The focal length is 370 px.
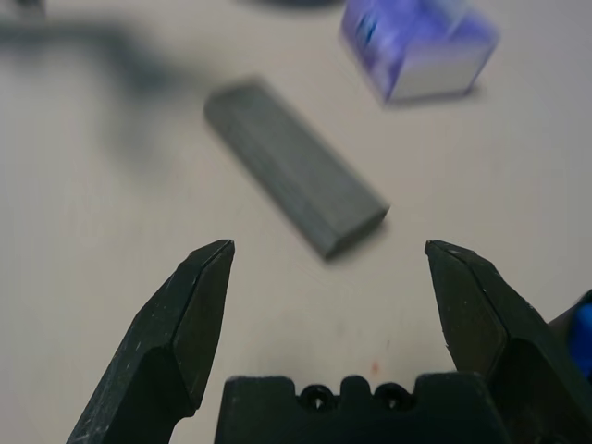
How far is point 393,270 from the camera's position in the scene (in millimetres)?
243

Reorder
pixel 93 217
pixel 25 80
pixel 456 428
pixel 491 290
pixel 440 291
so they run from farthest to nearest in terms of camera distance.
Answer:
pixel 25 80, pixel 93 217, pixel 440 291, pixel 491 290, pixel 456 428

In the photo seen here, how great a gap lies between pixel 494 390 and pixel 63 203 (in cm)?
24.4

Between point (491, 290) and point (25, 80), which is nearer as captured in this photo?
point (491, 290)

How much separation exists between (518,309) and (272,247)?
0.17m

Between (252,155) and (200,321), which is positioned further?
(252,155)

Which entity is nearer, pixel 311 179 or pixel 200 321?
pixel 200 321

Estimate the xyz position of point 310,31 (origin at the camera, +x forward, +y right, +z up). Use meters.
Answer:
(0.361, 0.017, 0.188)

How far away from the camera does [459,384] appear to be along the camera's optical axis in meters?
0.06

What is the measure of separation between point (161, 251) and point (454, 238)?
0.20 meters

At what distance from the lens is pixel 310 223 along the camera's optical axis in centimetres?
24.1

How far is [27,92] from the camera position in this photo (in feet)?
0.87

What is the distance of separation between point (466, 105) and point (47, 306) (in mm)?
368

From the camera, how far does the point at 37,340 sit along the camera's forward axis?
7.33 inches

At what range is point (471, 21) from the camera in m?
0.30

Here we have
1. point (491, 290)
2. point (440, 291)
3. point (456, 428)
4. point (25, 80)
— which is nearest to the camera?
point (456, 428)

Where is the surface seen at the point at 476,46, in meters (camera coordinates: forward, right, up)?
(0.317, 0.161, 0.152)

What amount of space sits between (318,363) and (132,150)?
0.19 meters

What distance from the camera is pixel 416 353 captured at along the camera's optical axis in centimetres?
21.7

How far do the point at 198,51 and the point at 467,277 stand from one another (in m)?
0.31

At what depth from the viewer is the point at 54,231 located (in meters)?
0.22

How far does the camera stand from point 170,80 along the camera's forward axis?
0.30 metres

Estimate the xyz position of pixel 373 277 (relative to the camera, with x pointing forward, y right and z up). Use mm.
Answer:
(238, 52, -38)
